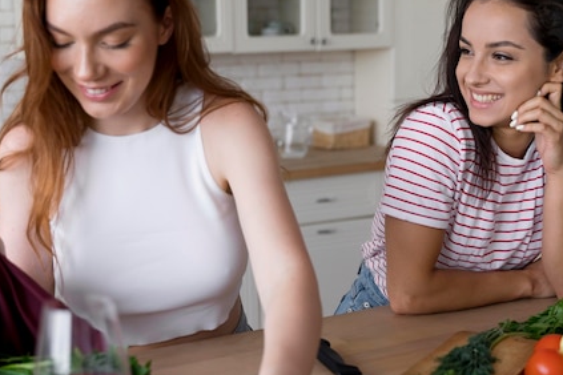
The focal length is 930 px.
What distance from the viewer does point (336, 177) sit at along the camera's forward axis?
160 inches

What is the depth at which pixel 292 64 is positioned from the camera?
466 cm

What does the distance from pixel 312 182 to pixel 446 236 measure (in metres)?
1.89

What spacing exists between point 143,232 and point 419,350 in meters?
0.58

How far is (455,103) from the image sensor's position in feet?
7.15

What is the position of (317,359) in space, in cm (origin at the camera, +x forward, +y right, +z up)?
(160, 6, -30)

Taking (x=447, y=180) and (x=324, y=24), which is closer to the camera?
(x=447, y=180)

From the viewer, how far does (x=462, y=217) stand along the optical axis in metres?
2.11

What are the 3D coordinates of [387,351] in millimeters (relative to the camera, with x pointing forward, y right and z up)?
(1720, 197, -304)

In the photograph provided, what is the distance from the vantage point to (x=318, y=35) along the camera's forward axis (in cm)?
431

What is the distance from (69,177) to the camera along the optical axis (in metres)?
1.81

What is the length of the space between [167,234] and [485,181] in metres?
0.76

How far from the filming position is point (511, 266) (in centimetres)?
220

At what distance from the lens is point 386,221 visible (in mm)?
2081

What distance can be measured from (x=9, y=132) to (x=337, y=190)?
2.41 metres

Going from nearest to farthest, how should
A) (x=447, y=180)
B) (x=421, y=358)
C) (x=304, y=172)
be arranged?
1. (x=421, y=358)
2. (x=447, y=180)
3. (x=304, y=172)

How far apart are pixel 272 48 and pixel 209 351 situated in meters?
2.69

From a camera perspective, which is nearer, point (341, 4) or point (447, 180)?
point (447, 180)

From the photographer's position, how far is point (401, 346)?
1750 millimetres

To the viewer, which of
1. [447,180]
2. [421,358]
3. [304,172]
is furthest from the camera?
[304,172]

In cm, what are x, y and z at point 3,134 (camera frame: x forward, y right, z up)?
(181, -54, 10)

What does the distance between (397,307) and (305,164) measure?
215 cm
